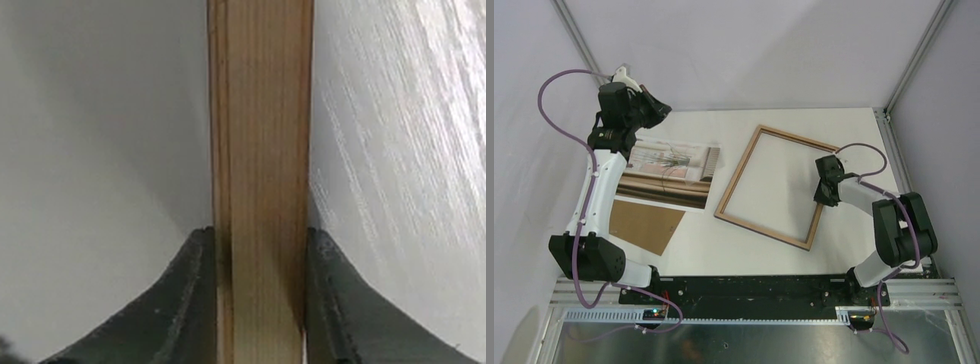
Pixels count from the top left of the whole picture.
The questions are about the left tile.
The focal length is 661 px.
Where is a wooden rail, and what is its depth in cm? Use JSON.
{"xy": [261, 17], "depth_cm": 11.3}
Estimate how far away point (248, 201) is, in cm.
12.7
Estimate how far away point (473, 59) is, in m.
0.131
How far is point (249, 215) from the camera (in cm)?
12.9
